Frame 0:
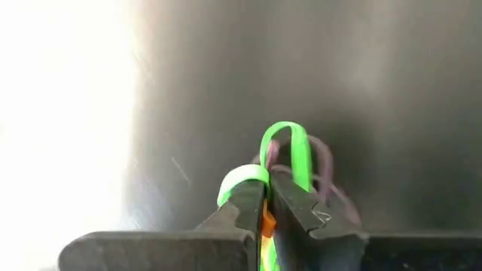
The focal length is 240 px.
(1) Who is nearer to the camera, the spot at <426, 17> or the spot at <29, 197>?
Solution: spot at <426, 17>
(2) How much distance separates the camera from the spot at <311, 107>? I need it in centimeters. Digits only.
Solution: 11.9
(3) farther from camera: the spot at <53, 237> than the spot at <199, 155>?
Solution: Yes
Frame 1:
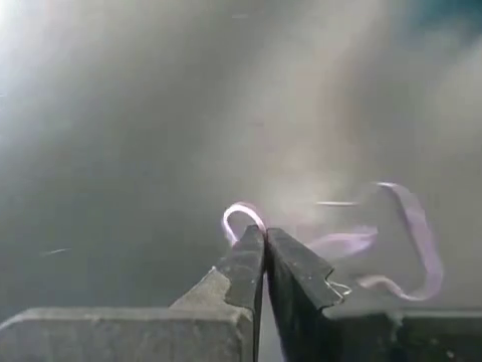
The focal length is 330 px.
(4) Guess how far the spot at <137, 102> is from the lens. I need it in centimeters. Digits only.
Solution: 23.3
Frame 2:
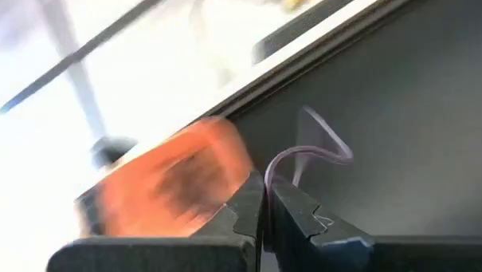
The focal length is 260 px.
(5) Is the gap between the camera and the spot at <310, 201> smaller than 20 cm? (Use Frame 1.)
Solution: No
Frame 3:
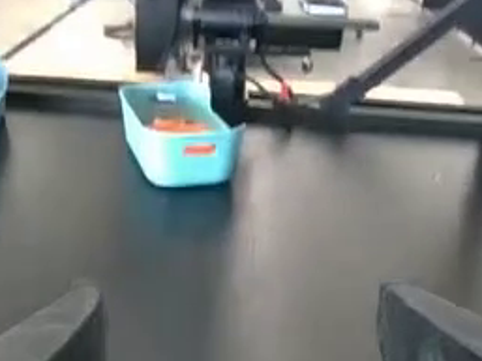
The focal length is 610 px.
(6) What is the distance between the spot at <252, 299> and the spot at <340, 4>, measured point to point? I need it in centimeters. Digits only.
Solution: 84.7
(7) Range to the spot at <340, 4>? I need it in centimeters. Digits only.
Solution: 115.1
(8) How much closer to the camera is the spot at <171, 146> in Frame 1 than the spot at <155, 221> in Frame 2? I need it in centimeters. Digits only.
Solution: 6.4
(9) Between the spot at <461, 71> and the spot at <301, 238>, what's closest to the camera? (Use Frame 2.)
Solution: spot at <301, 238>
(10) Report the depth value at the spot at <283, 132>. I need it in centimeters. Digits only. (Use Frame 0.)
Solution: 12.4
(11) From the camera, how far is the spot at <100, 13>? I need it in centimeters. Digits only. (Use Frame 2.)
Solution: 155.2
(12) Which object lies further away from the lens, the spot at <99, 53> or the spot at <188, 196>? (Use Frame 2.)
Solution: spot at <99, 53>
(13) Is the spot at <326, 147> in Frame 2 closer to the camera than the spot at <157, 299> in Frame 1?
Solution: No
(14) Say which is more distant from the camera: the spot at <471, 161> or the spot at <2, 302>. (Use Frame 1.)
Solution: spot at <471, 161>
